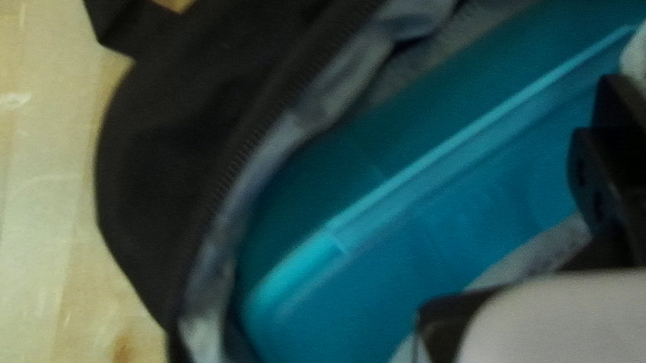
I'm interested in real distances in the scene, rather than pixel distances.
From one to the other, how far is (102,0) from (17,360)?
0.592 ft

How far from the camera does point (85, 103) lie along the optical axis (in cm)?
28.6

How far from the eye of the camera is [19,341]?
1.099 feet

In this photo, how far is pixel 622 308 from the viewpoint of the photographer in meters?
0.08

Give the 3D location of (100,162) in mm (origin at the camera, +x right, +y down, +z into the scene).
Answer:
(-91, -8, 288)

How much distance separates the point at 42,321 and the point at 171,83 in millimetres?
143

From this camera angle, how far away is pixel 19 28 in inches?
10.30

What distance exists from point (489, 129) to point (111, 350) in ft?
0.79

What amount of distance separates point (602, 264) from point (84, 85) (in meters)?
0.23

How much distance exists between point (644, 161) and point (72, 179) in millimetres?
241

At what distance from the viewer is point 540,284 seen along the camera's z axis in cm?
9.2

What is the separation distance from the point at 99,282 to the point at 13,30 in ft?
0.42

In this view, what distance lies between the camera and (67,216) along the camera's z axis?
310mm

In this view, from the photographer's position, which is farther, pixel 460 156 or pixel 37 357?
pixel 37 357

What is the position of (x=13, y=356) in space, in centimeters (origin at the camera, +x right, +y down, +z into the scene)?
(-14.3, 8.1, 33.8)

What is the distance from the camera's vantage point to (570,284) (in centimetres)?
9.0

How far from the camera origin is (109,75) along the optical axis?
28.3 cm

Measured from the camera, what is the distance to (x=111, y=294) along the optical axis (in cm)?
34.0

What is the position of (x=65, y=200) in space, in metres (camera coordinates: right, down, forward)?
(-0.111, 0.008, 0.306)
